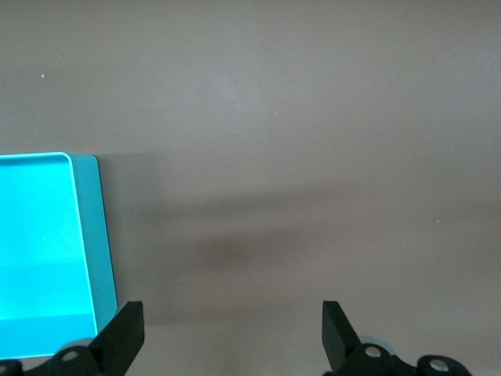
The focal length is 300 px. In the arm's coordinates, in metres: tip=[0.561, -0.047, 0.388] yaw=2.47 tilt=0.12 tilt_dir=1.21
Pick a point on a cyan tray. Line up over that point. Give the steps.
Cyan tray: pixel (86, 235)
Going straight down, the gripper lands at: (238, 182)
Gap right in the picture ≈ -0.236 m
Gap up in the picture ≈ -0.060 m
Picture right, in the arm's axes = (cos(yaw), sin(yaw)) = (cos(2.47), sin(2.47)) = (-0.783, 0.622)
Picture up, in the arm's axes = (-sin(yaw), cos(yaw)) = (-0.622, -0.783)
Move = gap right * picture right + gap up * picture up = -0.236 * (-0.783, 0.622) + (-0.060) * (-0.622, -0.783) = (0.222, -0.100) m
New position = tip + move = (0.561, -0.047) + (0.222, -0.100) = (0.783, -0.147) m
Length of the move = sqrt(0.222^2 + (-0.100)^2) = 0.243 m
Lined up before the move (within 0.02 m)? 0.243 >= 0.02, so no
